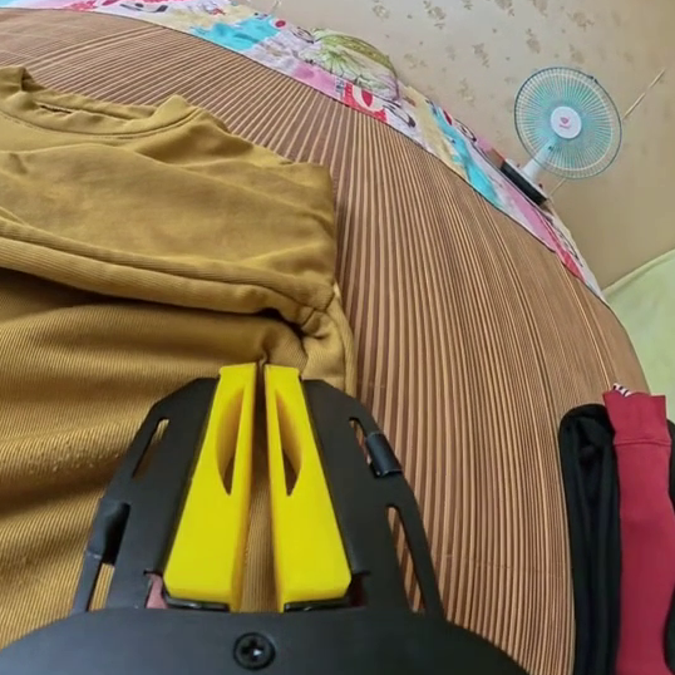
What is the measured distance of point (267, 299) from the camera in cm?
21.7

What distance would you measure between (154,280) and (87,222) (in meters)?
0.087

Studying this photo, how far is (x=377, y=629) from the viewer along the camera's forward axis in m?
0.045

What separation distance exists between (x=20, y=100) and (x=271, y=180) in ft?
0.948

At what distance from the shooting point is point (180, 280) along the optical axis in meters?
0.185

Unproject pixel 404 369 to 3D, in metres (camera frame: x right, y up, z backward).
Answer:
(0.055, -0.025, -0.290)

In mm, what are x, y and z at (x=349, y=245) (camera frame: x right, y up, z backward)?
(14, 91, -350)

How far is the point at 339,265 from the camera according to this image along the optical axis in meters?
0.320

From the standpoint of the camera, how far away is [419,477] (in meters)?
0.239

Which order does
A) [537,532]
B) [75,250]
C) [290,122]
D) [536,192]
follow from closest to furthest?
1. [75,250]
2. [537,532]
3. [290,122]
4. [536,192]

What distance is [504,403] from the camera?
0.369m

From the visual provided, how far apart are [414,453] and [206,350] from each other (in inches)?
6.40

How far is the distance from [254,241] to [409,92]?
1.555m

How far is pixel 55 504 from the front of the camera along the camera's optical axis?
111mm

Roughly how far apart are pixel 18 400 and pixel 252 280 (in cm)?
15.1

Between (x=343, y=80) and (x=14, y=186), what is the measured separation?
40.76 inches

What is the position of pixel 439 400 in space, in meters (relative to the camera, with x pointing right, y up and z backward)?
(0.089, -0.052, -0.297)

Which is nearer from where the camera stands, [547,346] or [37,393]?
[37,393]

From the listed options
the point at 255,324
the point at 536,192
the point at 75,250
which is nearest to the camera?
the point at 75,250

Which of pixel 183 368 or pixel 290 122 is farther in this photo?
pixel 290 122

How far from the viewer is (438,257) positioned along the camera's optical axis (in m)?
0.457

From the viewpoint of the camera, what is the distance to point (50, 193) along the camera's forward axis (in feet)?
0.627

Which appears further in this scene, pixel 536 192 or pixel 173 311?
pixel 536 192
